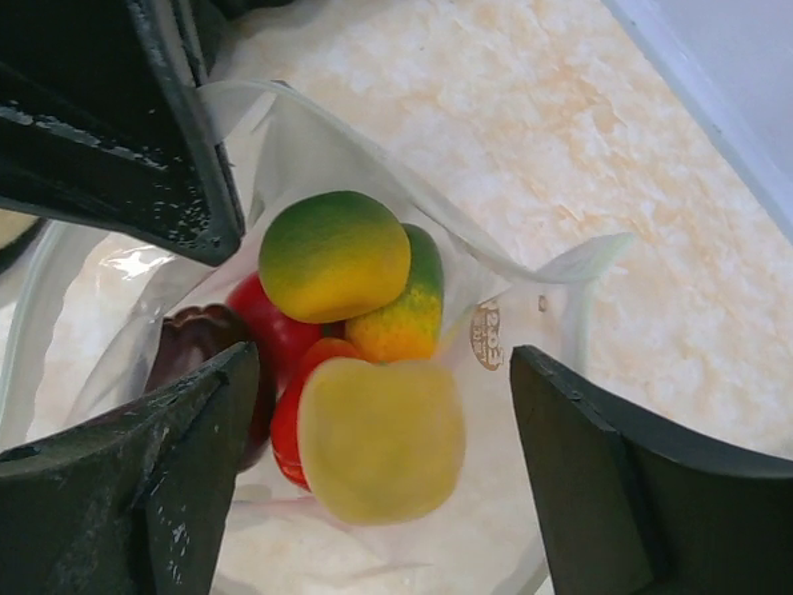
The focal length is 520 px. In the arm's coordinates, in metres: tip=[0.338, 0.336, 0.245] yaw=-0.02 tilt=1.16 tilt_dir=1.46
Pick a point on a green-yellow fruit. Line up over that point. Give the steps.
Green-yellow fruit: pixel (335, 255)
Going straight down, the gripper lands at: (325, 394)
Offset right in the picture ≈ -0.008 m
Offset up in the picture ≈ 0.053 m
Picture right, in the arm's axes = (cos(yaw), sin(yaw)) = (cos(-0.02), sin(-0.02)) = (1.000, -0.020)
Picture up, in the arm's axes = (-sin(yaw), cos(yaw)) = (0.020, 1.000)
Move = offset right · picture right + offset up · picture up = -0.008 · (1.000, -0.020) + 0.053 · (0.020, 1.000) = (-0.007, 0.053) m
Goal = tip + move = (0.338, 0.336) + (-0.007, 0.053) = (0.331, 0.389) m
Length of the move = √((-0.007)² + 0.053²) = 0.053 m
Lined up before the move (within 0.02 m)? 0.053 ≥ 0.02, so no
